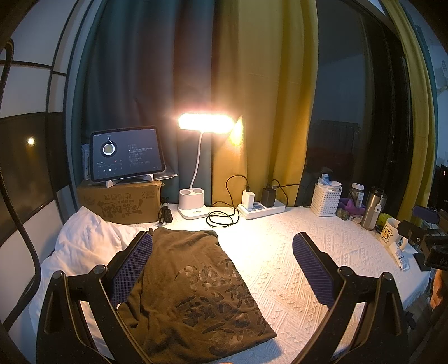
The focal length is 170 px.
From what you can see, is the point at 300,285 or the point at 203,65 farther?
the point at 203,65

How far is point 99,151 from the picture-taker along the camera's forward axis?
0.424 m

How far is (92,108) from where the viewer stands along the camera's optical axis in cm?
44.3

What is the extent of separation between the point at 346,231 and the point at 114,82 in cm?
101.0

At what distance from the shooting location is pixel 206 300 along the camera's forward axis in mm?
256

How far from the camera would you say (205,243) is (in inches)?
16.55

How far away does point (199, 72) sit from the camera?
0.436 metres

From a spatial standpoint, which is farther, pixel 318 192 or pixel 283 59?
pixel 318 192

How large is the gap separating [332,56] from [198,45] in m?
0.744

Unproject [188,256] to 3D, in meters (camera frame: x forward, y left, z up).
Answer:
(0.366, 0.080, -0.163)

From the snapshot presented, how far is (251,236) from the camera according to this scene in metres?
0.505

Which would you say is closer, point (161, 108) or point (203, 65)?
point (203, 65)

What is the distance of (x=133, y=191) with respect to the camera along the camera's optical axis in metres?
0.452

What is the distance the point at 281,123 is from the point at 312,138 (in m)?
0.204

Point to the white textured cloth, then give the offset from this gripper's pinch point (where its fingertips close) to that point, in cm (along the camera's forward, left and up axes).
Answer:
(280, 269), offset (24.4, -14.3, -17.3)

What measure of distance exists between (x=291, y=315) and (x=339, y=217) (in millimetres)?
521

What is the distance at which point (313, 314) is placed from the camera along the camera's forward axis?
239 millimetres

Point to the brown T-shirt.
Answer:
(196, 286)

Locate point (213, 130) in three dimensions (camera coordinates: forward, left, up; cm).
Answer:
(51.7, 2.9, 16.9)
